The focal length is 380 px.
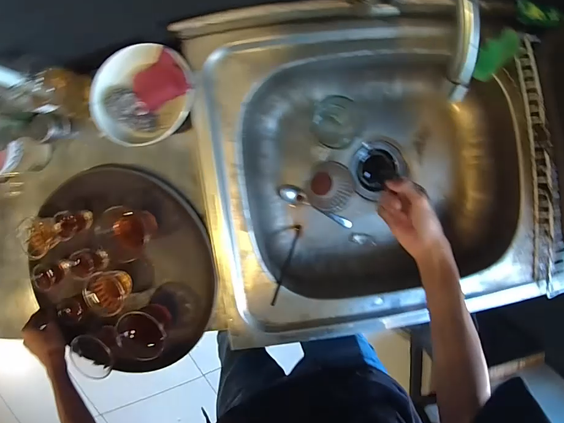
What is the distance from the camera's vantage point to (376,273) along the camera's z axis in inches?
26.87

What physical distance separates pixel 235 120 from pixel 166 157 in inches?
4.75

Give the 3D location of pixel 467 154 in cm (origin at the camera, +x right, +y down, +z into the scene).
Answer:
(35.2, -10.9, 64.5)

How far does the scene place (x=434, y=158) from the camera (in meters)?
0.667

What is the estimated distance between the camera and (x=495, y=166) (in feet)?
2.044

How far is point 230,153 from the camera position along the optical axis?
54.7cm

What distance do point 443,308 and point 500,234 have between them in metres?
0.289

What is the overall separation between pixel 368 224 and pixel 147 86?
443mm

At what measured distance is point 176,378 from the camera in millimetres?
1406

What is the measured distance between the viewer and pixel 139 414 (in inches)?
54.89

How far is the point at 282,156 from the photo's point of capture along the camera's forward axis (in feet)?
2.167

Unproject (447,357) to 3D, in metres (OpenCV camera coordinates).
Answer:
(0.207, 0.176, 0.408)

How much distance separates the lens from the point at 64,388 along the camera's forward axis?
427 mm

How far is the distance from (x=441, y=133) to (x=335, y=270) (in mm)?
327

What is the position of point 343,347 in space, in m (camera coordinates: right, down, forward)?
(0.110, 0.233, 0.613)

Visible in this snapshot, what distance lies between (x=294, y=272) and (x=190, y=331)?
7.95 inches

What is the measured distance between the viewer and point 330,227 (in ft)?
2.264
